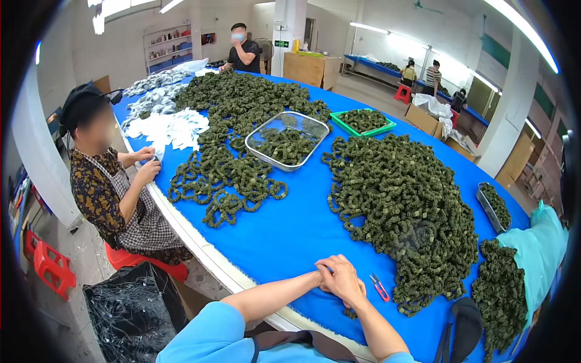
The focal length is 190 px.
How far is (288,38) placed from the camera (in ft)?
9.671

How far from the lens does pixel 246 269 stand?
44.5 centimetres

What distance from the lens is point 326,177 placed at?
0.716 meters

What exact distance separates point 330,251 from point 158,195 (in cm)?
65.6

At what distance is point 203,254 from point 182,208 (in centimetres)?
19.5

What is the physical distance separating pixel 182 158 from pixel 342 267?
0.810 metres

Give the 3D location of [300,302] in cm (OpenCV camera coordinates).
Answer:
(2.2, 31.3, 39.3)

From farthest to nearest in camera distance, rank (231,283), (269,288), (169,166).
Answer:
(169,166), (231,283), (269,288)

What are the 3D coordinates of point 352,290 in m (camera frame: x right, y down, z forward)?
(0.134, 0.249, 0.340)

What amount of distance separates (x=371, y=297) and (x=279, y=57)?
13.084 ft

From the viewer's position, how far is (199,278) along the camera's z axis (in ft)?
3.452

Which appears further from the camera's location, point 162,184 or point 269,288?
point 162,184

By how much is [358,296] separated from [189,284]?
45.82 inches

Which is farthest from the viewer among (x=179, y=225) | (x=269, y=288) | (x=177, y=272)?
(x=177, y=272)

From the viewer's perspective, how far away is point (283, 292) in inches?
14.45

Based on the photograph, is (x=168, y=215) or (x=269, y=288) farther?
(x=168, y=215)

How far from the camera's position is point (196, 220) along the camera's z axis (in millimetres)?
536

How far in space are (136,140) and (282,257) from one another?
1.080 m

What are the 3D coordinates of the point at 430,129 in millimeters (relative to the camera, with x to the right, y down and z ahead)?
(2147, -749, 2208)

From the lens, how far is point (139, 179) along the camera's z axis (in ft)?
1.761

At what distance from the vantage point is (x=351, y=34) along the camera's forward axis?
265.07 inches

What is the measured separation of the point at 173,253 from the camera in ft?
2.676

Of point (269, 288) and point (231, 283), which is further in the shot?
point (231, 283)
